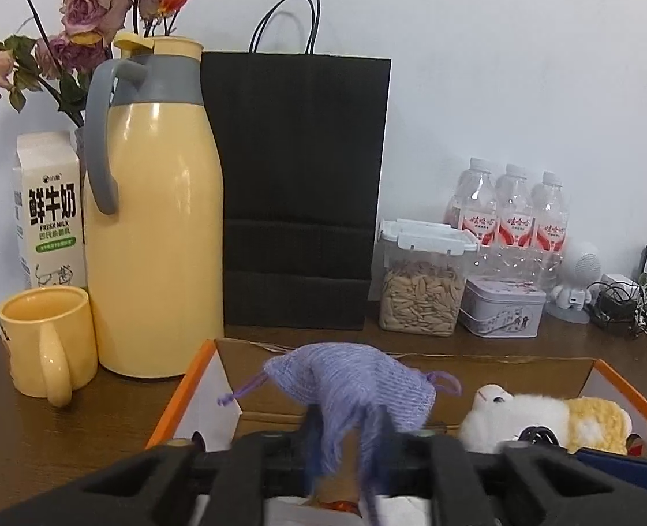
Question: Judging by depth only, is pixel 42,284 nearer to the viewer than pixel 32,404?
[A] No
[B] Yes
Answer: A

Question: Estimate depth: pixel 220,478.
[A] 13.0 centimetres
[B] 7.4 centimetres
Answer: B

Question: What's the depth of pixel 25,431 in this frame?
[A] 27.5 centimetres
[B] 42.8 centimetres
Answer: A

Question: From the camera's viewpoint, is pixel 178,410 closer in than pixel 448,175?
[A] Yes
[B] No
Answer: A

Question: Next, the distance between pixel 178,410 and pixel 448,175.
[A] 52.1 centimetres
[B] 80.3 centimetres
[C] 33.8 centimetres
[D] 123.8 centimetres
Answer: A

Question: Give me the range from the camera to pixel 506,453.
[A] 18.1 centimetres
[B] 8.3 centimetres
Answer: B

